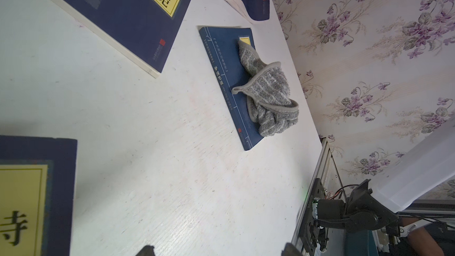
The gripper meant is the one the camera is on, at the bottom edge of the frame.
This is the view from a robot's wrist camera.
What's the spacing between the jaw tips and the grey fluffy cloth @ (274, 111)? Use a full sentence.

The distance from the fingertips to the grey fluffy cloth @ (274, 111) is 245 millimetres.

Q: fingertip offset to the book @ (138, 24) in gripper frame? Use a full sentence.

In the tool frame, the book @ (138, 24) is offset from the fingertips by 90 millimetres left, 118 millimetres up and 167 millimetres forward.

